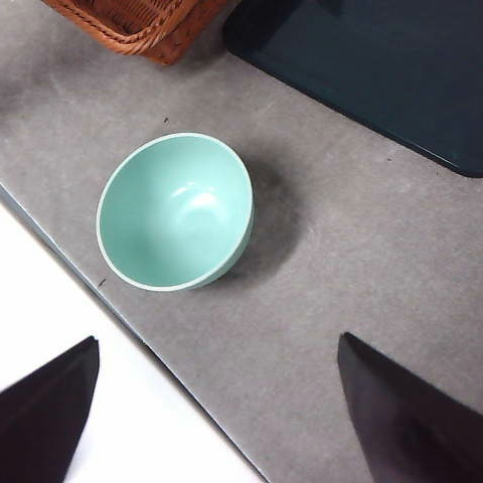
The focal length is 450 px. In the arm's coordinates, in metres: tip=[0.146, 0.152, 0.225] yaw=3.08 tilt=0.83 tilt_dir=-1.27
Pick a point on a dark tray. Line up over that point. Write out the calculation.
Dark tray: pixel (391, 70)
Going straight down, the gripper lands at: (327, 395)
Gap right in the image ≈ 0.071 m
Gap up in the image ≈ 0.237 m
Image right, in the arm's axes = (cos(yaw), sin(yaw)) = (cos(3.08), sin(3.08)) = (-0.998, 0.062)
Image up, in the arm's axes = (-sin(yaw), cos(yaw)) = (-0.062, -0.998)
Move = gap right × image right + gap up × image up = 0.071 × (-0.998, 0.062) + 0.237 × (-0.062, -0.998) = (-0.086, -0.232) m
New position = tip + move = (0.146, 0.152) + (-0.086, -0.232) = (0.060, -0.080) m
Length of the move = √((-0.086)² + (-0.232)²) = 0.247 m
Lined up to begin with (within 0.02 m)? 0.247 ≥ 0.02, so no
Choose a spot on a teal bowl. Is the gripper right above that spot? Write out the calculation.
Teal bowl: pixel (175, 211)
Going straight down, the gripper lands at: (327, 395)
Gap right in the image ≈ -0.110 m
Gap up in the image ≈ 0.145 m
Image right, in the arm's axes = (cos(yaw), sin(yaw)) = (cos(3.08), sin(3.08)) = (-0.998, 0.062)
Image up, in the arm's axes = (-sin(yaw), cos(yaw)) = (-0.062, -0.998)
Move = gap right × image right + gap up × image up = -0.110 × (-0.998, 0.062) + 0.145 × (-0.062, -0.998) = (0.101, -0.152) m
New position = tip + move = (0.146, 0.152) + (0.101, -0.152) = (0.247, 0.000) m
Length of the move = √(0.101² + (-0.152)²) = 0.182 m
Lined up (within 0.02 m)? 0.182 ≥ 0.02, so no
